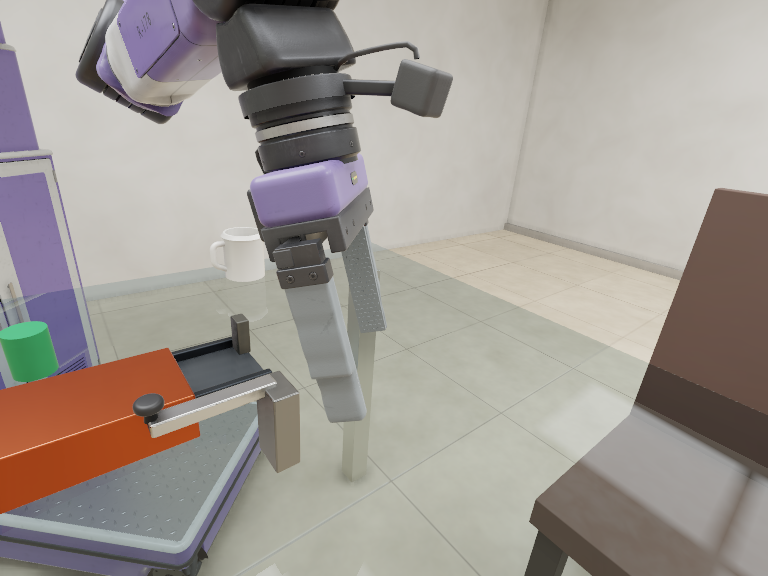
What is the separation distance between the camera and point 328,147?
0.767 ft

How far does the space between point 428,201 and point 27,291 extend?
3.17m

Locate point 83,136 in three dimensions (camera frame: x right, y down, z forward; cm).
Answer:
(-155.4, -78.4, 208.9)

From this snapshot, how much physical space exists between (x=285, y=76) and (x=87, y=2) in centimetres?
251.6

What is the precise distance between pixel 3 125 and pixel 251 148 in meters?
1.73

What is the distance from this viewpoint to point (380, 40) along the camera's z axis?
2.94m

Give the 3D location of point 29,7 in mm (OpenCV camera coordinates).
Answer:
(-1597, -1263, 1819)

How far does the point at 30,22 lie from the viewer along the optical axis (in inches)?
72.30

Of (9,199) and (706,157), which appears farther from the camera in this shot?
(706,157)

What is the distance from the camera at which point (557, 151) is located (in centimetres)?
410.9

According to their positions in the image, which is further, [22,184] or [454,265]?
[454,265]

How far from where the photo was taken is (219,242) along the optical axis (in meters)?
0.81

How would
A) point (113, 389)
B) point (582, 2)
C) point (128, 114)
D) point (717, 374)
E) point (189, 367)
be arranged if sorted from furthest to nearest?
point (582, 2) → point (128, 114) → point (717, 374) → point (189, 367) → point (113, 389)

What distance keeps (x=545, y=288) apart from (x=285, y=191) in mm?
3121

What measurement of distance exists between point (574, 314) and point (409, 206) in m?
1.71

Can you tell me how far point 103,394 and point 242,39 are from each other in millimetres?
342

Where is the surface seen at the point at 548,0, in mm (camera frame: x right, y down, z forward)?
(1587, -2773, 3896)

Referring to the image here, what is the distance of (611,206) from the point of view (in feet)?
12.50

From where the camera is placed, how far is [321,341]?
0.758ft

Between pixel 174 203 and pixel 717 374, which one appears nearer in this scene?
pixel 717 374

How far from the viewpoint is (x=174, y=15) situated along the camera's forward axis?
0.26 meters

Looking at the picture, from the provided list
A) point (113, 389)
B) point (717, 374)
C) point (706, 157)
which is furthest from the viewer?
point (706, 157)

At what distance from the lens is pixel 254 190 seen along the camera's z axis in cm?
21.8
